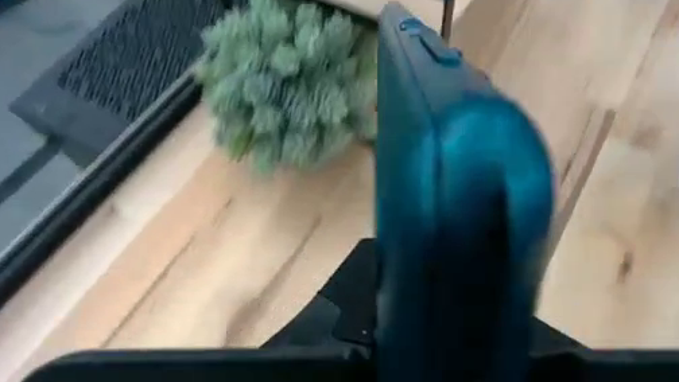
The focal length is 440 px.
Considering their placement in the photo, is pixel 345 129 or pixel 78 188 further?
pixel 78 188

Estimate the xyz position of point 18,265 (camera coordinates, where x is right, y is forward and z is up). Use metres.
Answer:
(-0.276, 0.386, -0.064)

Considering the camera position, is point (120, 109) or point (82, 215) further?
point (120, 109)

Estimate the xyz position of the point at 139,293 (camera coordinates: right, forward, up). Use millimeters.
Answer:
(-166, 370, -86)

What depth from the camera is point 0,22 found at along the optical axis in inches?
79.06

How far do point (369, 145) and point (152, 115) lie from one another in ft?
0.73

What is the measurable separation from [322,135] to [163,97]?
0.23 meters

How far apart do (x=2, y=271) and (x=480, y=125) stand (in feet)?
1.51

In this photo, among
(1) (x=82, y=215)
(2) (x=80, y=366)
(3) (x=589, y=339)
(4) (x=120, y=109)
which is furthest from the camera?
(4) (x=120, y=109)

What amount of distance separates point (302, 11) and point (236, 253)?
0.663ft

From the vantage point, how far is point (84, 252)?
1.298 ft

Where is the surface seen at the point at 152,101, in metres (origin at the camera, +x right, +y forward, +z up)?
(-0.290, 0.690, 0.140)

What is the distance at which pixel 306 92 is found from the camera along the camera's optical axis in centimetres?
30.2

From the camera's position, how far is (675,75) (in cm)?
40.0

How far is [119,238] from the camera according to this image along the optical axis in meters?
0.40

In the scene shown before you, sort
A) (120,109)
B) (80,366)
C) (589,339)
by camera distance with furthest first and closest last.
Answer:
(120,109)
(589,339)
(80,366)

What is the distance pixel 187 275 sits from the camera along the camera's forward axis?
37.2 centimetres

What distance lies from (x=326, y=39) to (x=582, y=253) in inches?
10.02

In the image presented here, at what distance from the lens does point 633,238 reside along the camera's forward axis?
0.33 metres

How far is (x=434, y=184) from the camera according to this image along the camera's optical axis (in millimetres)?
47

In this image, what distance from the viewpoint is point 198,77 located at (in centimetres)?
33.0

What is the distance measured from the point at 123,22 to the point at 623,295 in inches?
34.17

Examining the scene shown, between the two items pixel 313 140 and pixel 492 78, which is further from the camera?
pixel 492 78
